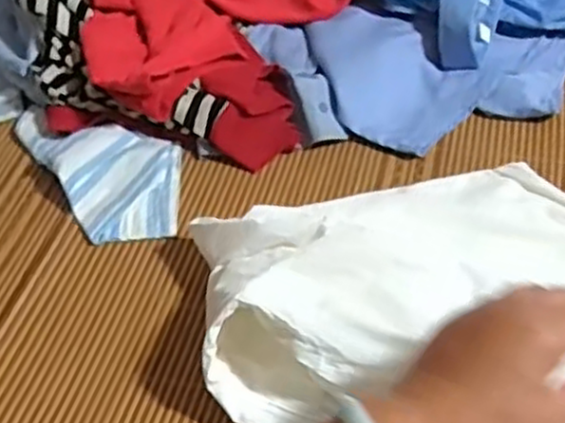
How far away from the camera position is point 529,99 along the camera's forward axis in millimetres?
677

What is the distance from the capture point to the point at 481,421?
1.140ft

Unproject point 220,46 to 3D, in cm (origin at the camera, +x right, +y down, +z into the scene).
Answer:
(-5.6, -15.2, 72.0)

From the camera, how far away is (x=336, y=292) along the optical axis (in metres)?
0.492

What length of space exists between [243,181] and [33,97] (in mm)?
229

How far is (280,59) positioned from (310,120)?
90 mm

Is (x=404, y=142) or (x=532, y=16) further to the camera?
(x=532, y=16)

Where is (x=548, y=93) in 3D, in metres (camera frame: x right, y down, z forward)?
(0.248, -0.107, 0.684)

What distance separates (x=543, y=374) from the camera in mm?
354

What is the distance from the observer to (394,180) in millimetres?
643

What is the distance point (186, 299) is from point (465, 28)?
1.210ft

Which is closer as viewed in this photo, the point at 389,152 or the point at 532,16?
the point at 389,152

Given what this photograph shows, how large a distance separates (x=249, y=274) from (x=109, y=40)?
31.9cm

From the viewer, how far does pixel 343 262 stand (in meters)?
0.507

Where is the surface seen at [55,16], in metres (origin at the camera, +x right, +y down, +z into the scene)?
(-0.208, -0.176, 0.717)

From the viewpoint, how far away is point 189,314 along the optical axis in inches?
21.96

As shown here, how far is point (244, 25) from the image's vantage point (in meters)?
0.762

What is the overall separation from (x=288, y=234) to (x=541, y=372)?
228 millimetres

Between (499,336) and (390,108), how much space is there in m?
0.363

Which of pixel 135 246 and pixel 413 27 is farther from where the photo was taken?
pixel 413 27

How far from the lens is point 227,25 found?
2.431 feet
